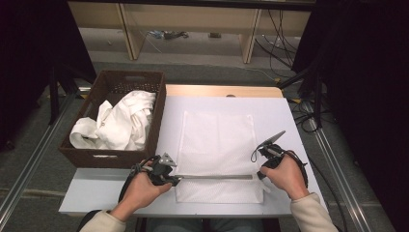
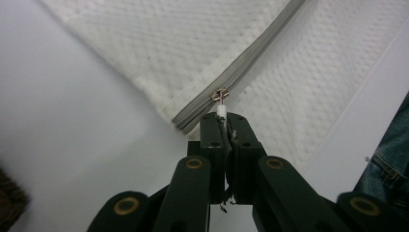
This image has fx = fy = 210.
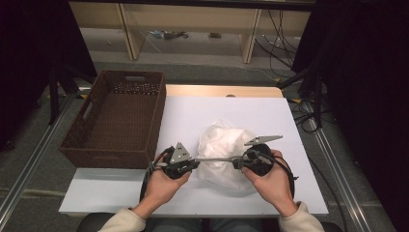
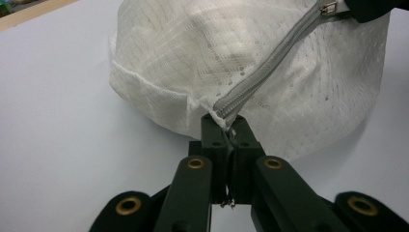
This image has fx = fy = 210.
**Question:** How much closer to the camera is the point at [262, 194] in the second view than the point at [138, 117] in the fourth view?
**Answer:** 5.6in

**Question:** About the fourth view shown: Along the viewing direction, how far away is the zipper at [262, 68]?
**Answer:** 3.7in

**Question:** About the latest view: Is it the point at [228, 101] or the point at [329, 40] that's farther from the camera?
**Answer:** the point at [329, 40]

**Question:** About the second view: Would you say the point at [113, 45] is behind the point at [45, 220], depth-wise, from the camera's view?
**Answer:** yes

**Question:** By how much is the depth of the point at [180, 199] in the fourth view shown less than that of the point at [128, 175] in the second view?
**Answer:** 2.6in

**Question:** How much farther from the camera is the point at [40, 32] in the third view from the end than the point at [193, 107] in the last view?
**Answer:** 1.2in

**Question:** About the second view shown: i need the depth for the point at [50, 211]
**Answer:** 4.4in

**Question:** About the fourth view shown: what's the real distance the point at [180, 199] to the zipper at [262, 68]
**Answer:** 2.7in

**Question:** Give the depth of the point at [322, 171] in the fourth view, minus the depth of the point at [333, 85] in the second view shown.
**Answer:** 1.1in

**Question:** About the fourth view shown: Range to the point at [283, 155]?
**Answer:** 5.3in

